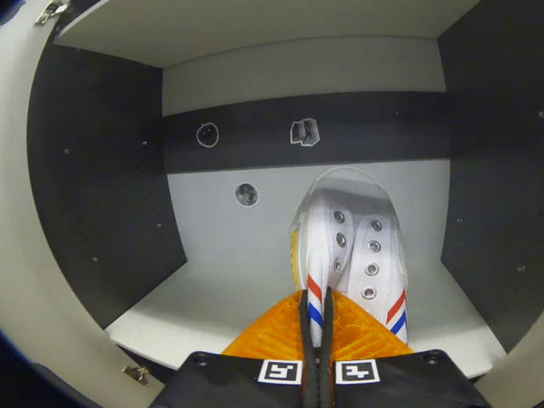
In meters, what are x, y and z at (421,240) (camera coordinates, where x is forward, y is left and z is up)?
(0.357, -0.244, -0.074)

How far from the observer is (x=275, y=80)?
34.6cm

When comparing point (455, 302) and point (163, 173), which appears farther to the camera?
point (163, 173)

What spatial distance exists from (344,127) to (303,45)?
0.548ft

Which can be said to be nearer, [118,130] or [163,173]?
[118,130]

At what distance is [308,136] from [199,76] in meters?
0.23

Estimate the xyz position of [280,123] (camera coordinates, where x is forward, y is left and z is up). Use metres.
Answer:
(0.364, -0.010, 0.140)

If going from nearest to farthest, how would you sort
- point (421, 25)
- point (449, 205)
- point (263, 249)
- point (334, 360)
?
point (334, 360), point (421, 25), point (449, 205), point (263, 249)

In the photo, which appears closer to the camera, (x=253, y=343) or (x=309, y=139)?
(x=253, y=343)

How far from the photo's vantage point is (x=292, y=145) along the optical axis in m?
0.37

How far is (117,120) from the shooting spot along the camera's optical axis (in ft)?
1.00

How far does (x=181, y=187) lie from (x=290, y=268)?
254 millimetres

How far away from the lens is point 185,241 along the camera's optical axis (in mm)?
474

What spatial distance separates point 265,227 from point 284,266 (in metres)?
0.09

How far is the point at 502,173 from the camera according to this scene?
172 mm

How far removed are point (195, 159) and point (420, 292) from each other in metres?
0.43

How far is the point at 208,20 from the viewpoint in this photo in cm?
22.7

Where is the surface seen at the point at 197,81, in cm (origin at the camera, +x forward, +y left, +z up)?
(37.6, 14.0, 23.5)

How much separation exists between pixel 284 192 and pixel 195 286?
235mm

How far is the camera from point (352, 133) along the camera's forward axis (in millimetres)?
342

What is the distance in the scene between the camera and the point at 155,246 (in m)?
0.40

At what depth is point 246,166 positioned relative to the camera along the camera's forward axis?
1.305 feet

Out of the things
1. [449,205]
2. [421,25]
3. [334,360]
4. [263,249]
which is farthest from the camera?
[263,249]
